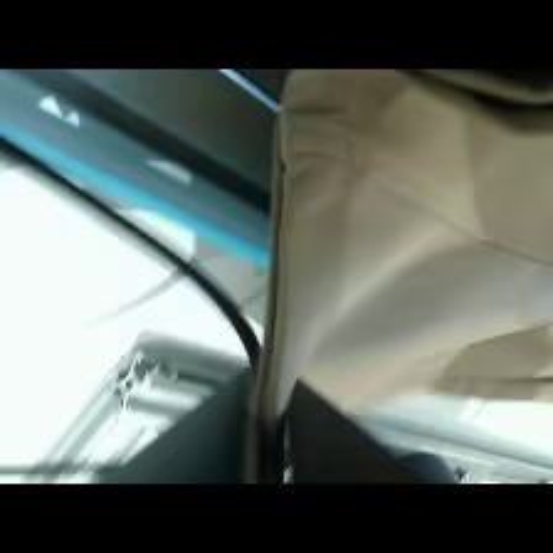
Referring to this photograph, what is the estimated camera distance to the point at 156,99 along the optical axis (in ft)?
0.577

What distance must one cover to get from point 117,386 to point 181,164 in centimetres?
9.2

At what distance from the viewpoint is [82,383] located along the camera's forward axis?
0.735ft

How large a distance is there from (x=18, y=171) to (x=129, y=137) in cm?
3.3

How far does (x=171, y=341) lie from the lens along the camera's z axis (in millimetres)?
229

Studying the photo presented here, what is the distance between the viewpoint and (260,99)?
189 mm

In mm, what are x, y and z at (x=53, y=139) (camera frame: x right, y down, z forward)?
(-57, -41, 165)

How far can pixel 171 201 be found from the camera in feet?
0.625

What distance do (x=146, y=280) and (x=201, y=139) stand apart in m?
0.054

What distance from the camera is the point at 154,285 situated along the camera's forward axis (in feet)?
0.696

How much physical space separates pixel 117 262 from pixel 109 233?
12 millimetres

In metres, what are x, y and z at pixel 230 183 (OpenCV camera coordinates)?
(-0.009, -0.035, 0.202)

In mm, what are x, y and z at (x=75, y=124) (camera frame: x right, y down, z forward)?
(-52, -46, 169)

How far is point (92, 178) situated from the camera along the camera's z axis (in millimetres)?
175

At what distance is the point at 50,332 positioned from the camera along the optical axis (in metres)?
0.205

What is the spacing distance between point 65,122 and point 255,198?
6.9 centimetres

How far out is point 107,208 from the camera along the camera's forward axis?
18.6cm

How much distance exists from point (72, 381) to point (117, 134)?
9.7 centimetres
